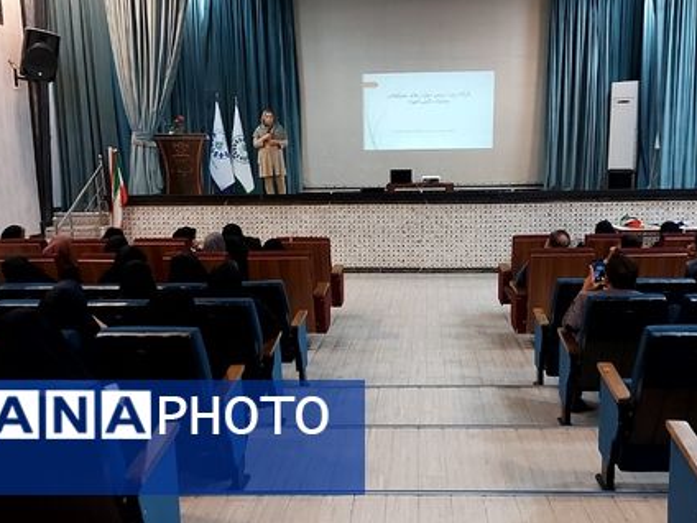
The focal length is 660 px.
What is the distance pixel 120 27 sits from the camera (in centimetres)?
901

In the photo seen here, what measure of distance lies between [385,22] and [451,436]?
31.2ft

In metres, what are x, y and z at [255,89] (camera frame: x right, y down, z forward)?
(-1.61, -3.00, 11.70)

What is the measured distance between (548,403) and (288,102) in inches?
352

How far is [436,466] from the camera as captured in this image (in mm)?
3126

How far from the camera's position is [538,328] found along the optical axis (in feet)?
13.4

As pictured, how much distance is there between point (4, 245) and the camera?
5.83 m

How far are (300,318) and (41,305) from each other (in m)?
1.69

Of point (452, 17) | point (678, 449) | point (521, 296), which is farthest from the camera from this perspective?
point (452, 17)

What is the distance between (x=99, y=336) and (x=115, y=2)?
769 cm

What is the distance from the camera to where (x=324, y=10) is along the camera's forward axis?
38.0 ft

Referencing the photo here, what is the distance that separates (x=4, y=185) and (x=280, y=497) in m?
6.95

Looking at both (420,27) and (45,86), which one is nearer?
(45,86)

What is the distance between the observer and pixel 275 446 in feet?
11.2

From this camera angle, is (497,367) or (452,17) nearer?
(497,367)

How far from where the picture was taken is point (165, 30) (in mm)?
9164

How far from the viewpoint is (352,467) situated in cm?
313

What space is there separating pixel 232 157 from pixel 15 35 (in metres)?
4.01

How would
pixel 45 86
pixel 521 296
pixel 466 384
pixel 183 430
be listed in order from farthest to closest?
pixel 45 86 → pixel 521 296 → pixel 466 384 → pixel 183 430

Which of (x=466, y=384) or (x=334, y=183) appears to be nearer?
(x=466, y=384)

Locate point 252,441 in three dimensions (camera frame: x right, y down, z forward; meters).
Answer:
(-0.49, 0.93, 3.47)

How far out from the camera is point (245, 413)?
321cm

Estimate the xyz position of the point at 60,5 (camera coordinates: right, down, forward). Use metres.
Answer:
(-4.33, -3.85, 10.30)
